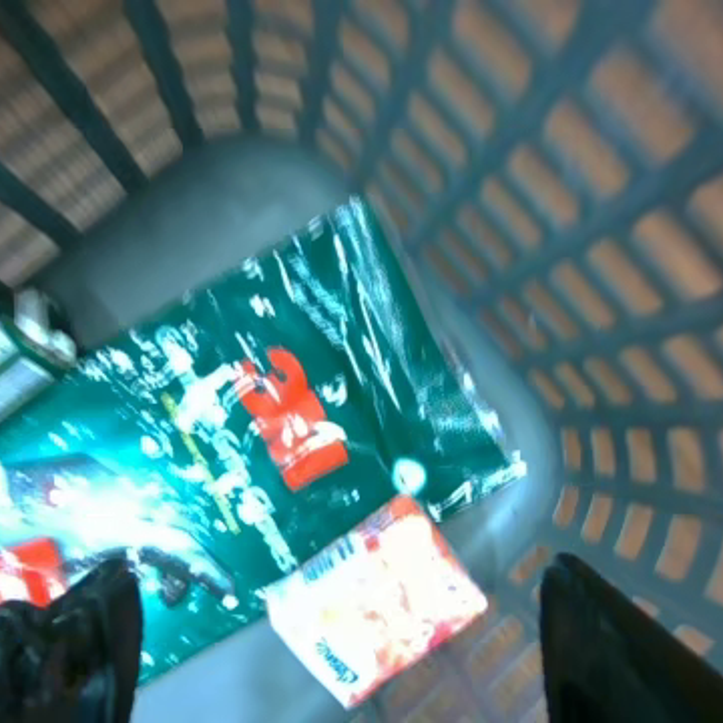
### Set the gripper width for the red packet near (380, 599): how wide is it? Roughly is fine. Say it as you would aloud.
Seventy-two millimetres

